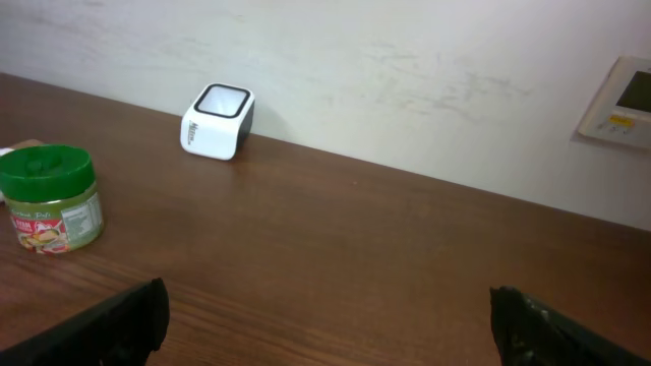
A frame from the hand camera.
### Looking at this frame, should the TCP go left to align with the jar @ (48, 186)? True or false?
True

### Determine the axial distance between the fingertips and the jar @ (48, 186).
Roughly 0.17 m

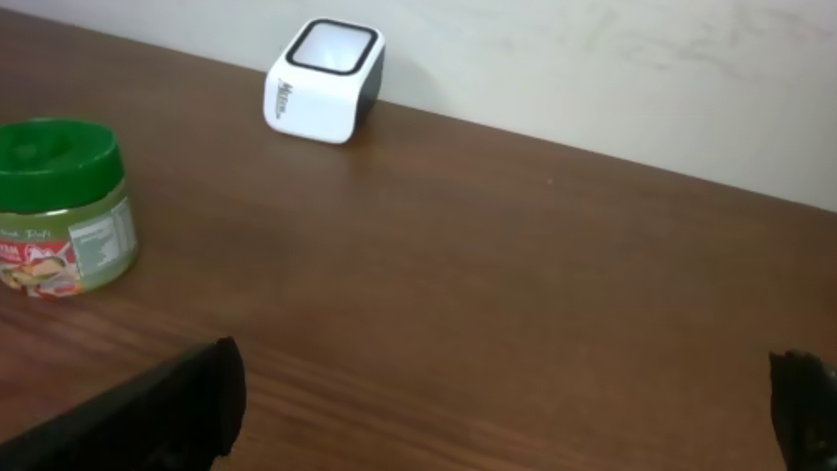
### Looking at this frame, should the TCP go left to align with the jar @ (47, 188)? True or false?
True

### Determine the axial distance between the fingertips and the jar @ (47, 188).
Roughly 0.17 m

